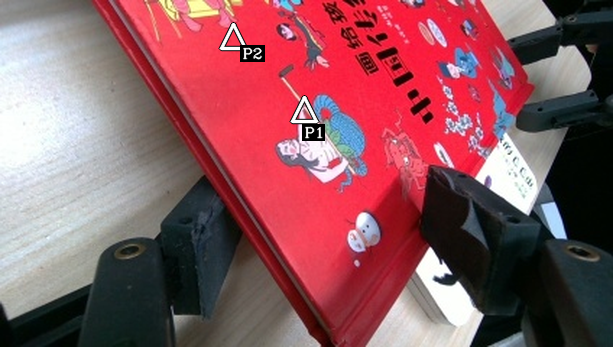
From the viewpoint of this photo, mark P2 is 3.3 inches away.
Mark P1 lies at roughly 3.5 inches from the camera.
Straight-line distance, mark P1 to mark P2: 1.1 inches.
